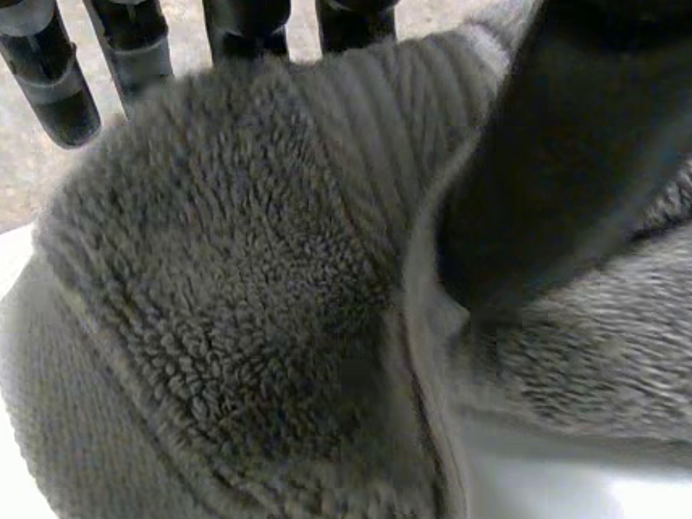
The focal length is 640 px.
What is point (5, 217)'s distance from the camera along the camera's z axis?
614mm

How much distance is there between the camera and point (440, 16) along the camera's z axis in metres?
0.68

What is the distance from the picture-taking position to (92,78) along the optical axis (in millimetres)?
606

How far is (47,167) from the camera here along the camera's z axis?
0.61 m
